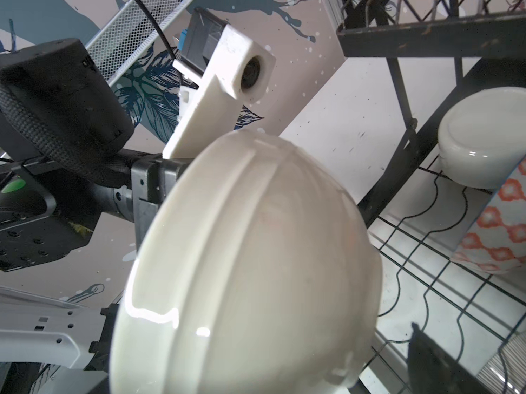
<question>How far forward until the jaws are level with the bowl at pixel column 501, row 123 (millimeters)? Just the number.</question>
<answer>202</answer>
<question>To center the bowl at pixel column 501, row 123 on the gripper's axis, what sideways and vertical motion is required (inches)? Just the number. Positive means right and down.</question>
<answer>(9.1, -1.9)</answer>
